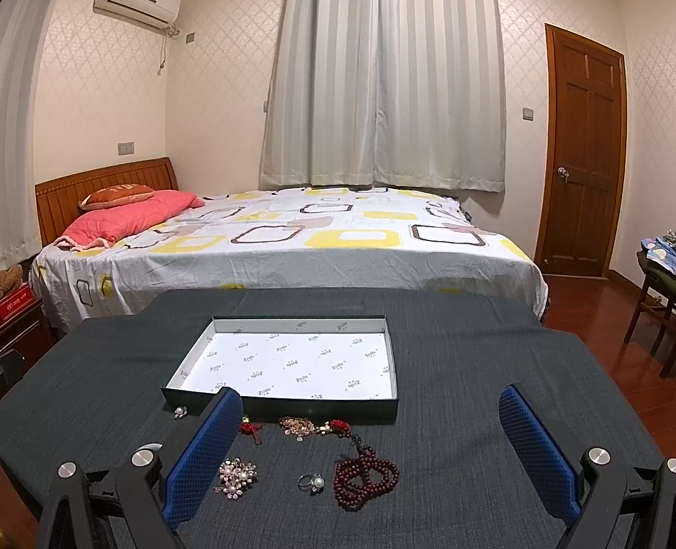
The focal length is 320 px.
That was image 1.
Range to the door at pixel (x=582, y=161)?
About 179.8 centimeters
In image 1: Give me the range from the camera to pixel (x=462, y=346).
About 50.0 centimeters
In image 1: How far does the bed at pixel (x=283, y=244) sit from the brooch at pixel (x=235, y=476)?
About 66.9 centimeters
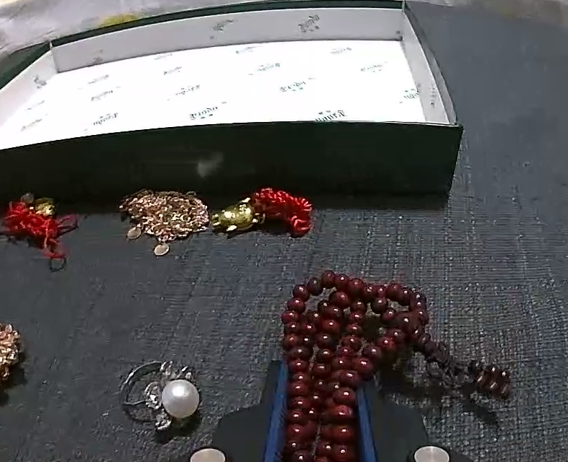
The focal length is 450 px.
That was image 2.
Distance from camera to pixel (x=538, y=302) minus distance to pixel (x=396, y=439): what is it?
About 5.6 centimeters
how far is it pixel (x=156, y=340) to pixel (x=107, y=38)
About 32.4 centimeters
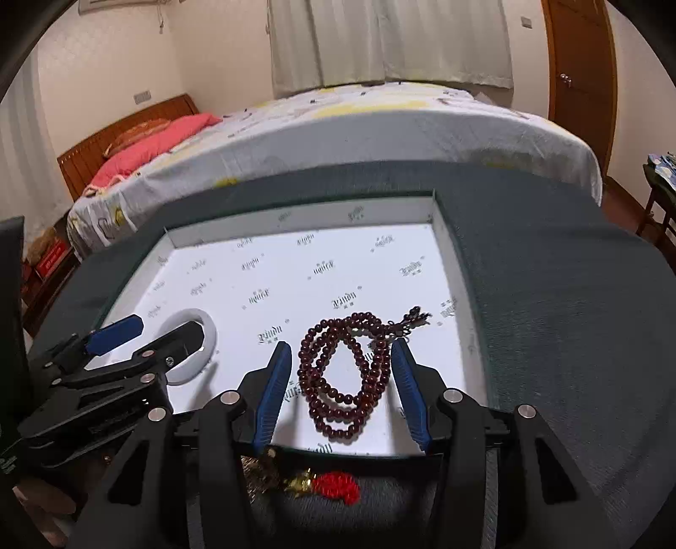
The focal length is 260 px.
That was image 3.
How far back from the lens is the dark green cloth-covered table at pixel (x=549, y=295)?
About 15.8 centimeters
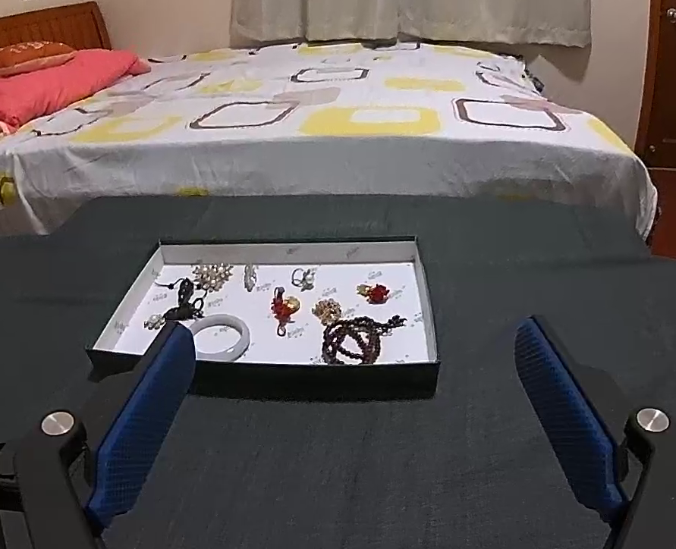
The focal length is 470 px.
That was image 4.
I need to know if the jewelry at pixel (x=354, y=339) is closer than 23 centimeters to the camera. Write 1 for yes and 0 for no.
0
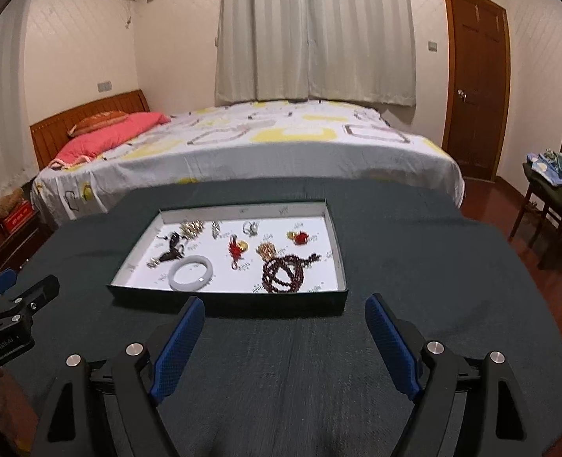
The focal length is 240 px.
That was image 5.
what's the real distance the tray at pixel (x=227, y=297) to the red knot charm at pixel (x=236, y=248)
About 11.9 centimeters
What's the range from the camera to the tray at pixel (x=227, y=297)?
About 26.0 centimeters
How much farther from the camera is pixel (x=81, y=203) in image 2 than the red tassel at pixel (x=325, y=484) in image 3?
11.1 centimeters
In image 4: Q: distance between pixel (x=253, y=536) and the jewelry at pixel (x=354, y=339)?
About 22.0 centimeters
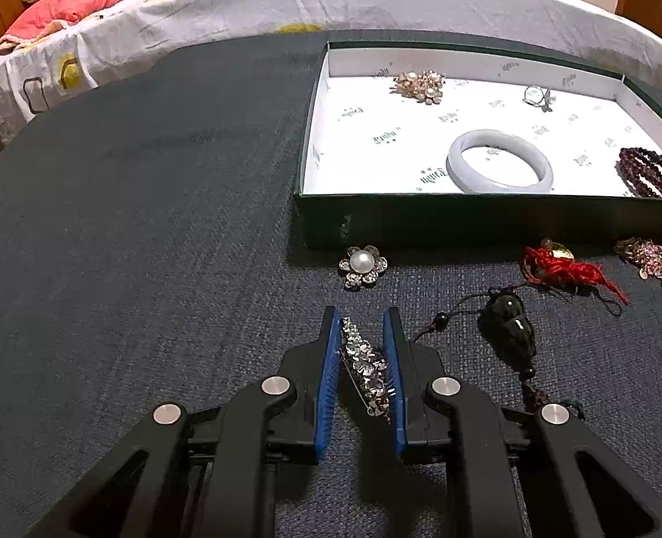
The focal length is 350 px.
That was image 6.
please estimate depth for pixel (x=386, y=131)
About 22.8 centimeters
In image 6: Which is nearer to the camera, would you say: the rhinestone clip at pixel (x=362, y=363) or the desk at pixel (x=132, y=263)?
The rhinestone clip
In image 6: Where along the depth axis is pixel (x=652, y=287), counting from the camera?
About 13.8 centimeters
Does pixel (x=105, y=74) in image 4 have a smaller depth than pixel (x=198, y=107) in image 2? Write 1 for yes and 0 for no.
0
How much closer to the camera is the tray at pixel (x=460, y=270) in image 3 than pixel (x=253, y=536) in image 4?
13.0 centimeters
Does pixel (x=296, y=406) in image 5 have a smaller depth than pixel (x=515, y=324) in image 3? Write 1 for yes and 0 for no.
0
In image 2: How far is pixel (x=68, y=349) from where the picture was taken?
About 14.5 centimeters
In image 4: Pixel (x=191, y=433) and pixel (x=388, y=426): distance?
About 16.4 centimeters
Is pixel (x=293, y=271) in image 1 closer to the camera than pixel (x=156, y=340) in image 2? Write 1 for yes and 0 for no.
0
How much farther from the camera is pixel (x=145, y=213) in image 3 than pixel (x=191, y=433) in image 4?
24.9 centimeters
